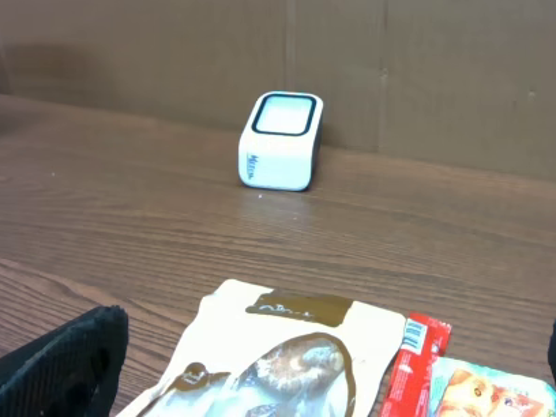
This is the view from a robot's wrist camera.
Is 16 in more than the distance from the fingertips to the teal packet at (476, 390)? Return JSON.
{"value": true}
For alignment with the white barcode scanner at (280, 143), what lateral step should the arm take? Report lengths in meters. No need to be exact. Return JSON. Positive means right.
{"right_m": -0.07}
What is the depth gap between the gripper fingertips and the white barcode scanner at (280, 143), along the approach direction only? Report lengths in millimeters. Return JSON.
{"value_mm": 410}
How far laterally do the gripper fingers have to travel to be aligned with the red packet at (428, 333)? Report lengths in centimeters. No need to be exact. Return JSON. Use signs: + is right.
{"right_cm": 6}
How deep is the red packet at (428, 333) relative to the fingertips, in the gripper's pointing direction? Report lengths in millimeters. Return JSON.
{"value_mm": 176}
